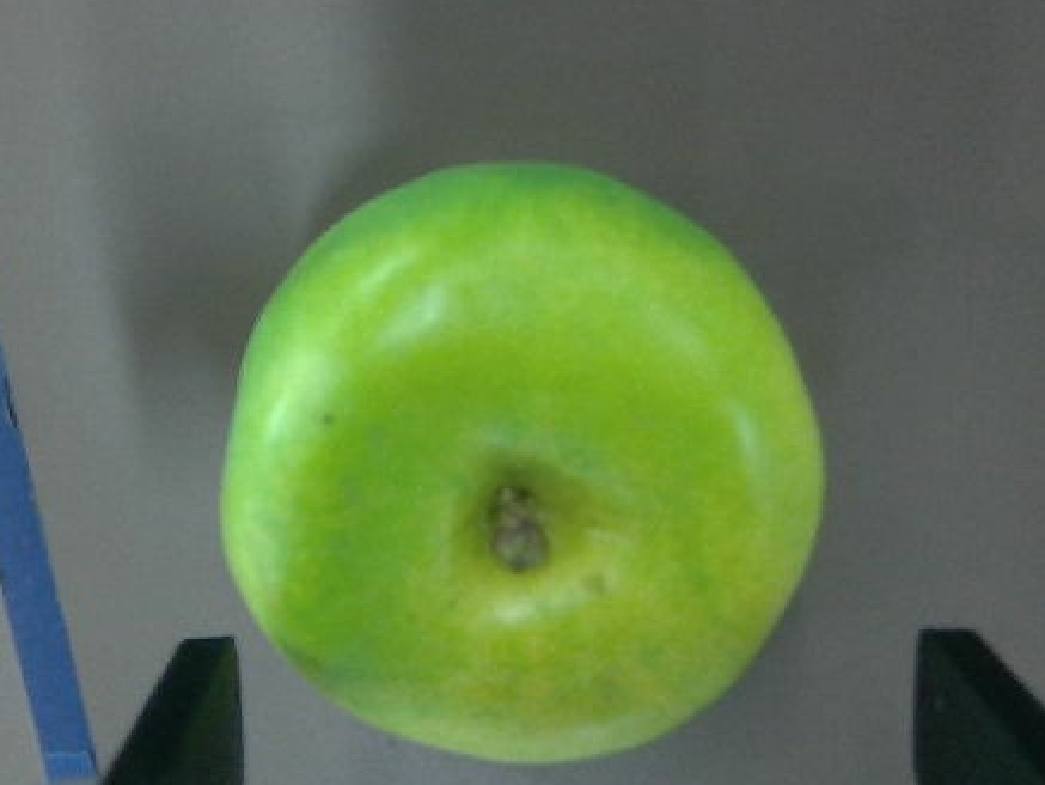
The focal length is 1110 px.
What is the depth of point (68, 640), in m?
0.188
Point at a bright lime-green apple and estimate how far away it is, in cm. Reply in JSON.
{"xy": [524, 458], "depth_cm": 14.7}
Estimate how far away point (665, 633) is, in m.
0.152
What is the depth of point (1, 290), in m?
0.178
